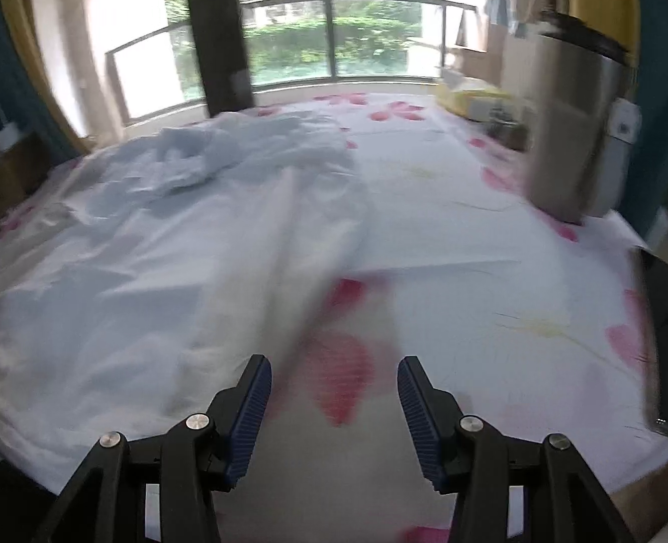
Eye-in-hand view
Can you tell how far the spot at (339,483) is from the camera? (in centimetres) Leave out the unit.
10.4

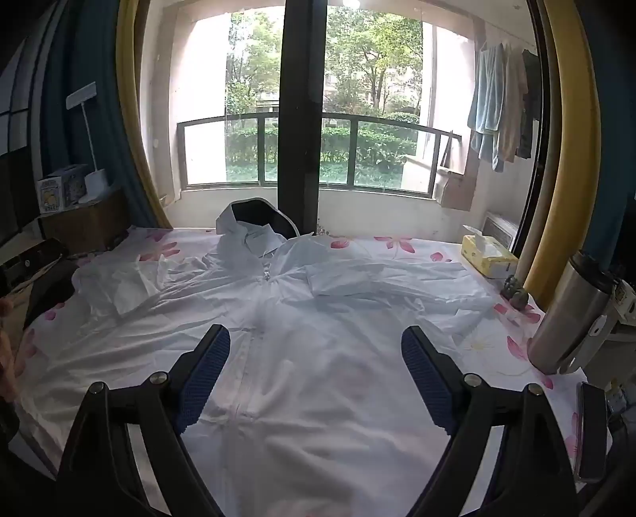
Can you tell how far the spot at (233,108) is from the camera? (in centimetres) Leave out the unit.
161.4

